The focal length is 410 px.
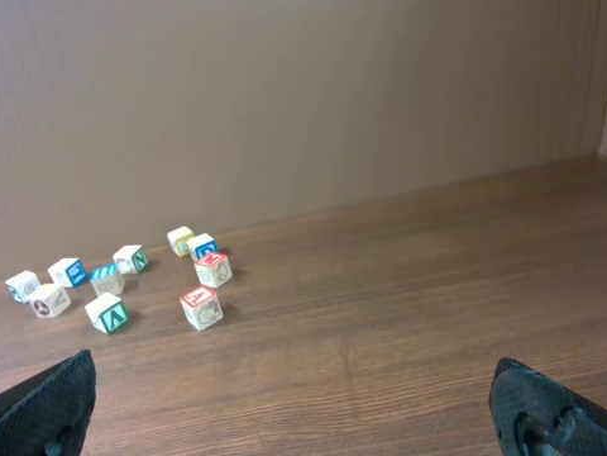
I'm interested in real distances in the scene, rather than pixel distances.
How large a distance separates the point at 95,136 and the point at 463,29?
20.63 inches

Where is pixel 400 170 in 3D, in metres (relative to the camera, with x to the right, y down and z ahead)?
(0.149, -0.089, 0.636)

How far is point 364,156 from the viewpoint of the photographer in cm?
61.9

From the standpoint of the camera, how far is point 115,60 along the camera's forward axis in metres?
0.517

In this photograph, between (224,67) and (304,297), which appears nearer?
(304,297)

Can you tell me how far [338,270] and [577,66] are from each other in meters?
0.473

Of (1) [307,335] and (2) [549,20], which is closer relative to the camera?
(1) [307,335]

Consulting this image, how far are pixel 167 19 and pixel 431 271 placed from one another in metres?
0.440

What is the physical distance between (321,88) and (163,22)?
219 mm

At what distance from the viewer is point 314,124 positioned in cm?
58.8

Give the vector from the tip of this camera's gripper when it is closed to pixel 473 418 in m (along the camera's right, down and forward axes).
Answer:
(0.120, 0.097, 0.189)

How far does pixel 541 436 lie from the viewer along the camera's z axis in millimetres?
78

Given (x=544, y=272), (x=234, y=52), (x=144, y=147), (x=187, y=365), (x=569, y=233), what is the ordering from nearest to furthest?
(x=187, y=365) → (x=544, y=272) → (x=569, y=233) → (x=234, y=52) → (x=144, y=147)

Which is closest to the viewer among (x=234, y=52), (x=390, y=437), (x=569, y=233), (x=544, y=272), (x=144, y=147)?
(x=390, y=437)

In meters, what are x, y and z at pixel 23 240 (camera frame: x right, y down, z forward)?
(-0.424, 0.018, 0.605)

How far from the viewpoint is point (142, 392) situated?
36.1cm

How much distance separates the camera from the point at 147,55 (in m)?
0.520

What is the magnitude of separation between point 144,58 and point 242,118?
14.5cm

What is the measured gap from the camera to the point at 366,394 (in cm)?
31.8

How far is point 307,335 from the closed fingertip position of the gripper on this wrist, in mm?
304

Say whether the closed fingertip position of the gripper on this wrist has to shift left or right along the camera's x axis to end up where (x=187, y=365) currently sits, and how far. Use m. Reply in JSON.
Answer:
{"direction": "left", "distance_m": 0.106}

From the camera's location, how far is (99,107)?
539 millimetres

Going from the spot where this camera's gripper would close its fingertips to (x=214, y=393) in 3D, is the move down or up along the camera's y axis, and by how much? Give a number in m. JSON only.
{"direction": "down", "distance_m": 0.105}

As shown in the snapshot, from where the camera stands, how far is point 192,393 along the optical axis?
0.349 m

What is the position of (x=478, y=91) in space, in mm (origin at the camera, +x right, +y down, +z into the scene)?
(254, -198, 599)

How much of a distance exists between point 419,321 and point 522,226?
0.216 m

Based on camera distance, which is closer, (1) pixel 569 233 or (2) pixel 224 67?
(1) pixel 569 233
